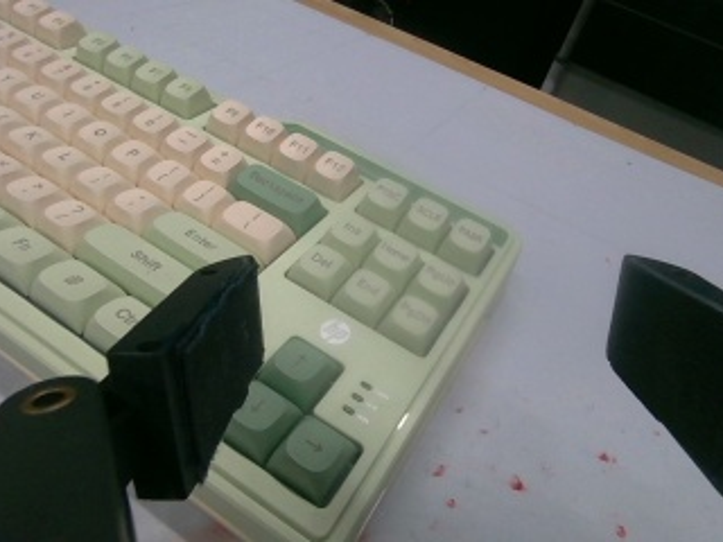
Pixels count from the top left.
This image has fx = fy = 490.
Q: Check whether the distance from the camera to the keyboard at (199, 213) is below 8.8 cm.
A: no
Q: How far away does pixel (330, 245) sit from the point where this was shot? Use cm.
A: I'd estimate 18.7 cm.
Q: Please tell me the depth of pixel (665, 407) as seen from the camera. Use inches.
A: Somewhere near 3.2 in.
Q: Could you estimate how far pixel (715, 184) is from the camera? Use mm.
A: 363 mm, roughly.
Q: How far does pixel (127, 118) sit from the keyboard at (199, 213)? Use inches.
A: Estimated: 2.6 in.
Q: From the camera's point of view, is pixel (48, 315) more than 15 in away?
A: no
